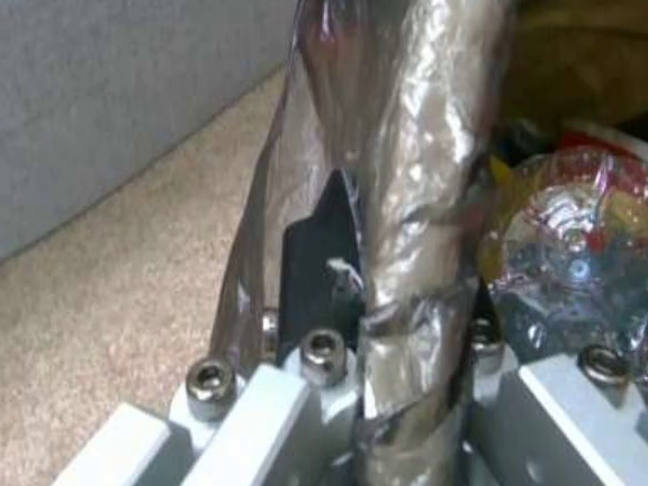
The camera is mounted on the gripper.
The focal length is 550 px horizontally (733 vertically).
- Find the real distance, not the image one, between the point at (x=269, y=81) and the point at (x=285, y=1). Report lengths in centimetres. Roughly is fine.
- Around 8 centimetres, point to point.
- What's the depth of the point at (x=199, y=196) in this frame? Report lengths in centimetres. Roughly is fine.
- The point at (x=199, y=196) sits about 49 centimetres away.
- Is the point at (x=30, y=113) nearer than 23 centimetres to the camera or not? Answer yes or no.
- No.
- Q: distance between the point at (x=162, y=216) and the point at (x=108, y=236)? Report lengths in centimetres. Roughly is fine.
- Around 5 centimetres, point to point.
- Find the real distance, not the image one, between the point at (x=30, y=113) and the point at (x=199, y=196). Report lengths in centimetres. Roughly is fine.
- It comes to 15 centimetres.
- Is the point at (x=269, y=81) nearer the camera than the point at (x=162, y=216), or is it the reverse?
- The point at (x=162, y=216) is nearer.
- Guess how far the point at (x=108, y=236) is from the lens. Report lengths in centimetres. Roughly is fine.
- 46 centimetres.
